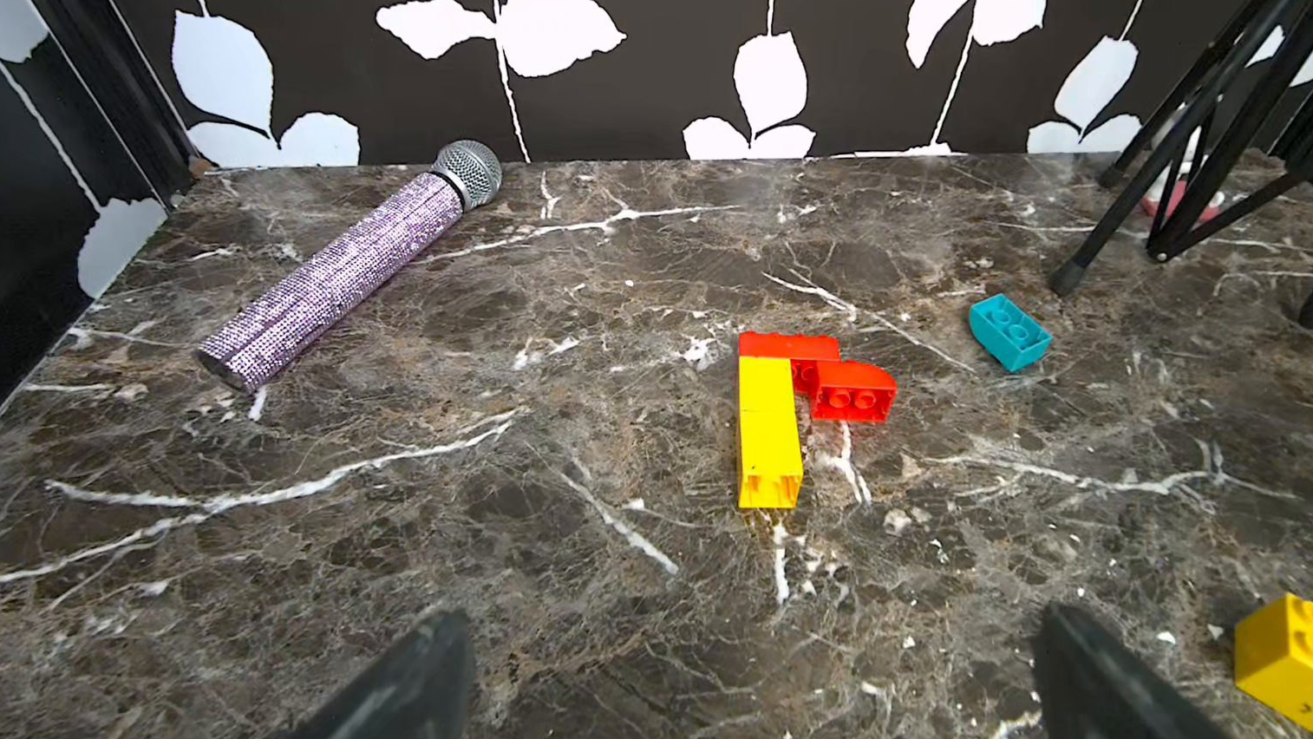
I'd like the real length of the microphone, please. Give it in cm.
22.9
Where along the depth axis is the microphone, counting from the camera? Give it in cm.
35.3
i need the depth for the yellow brick near x=1299, y=651
Give it in cm.
25.5
